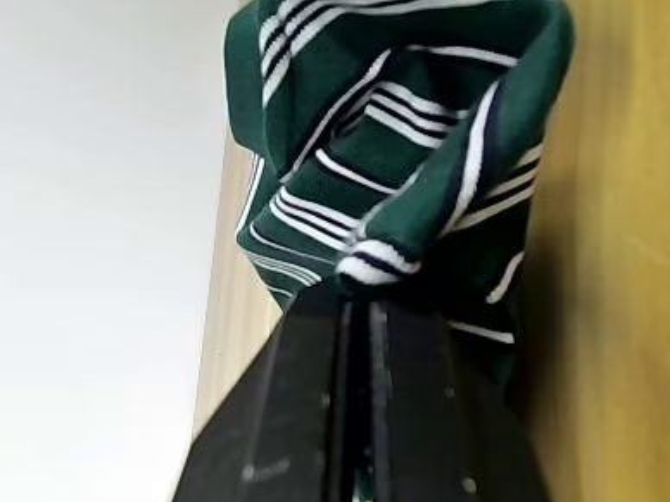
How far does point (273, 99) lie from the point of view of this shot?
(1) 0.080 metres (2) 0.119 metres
2
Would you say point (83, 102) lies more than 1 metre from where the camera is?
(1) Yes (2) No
2
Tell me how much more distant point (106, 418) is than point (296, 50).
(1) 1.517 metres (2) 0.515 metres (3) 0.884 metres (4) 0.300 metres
2
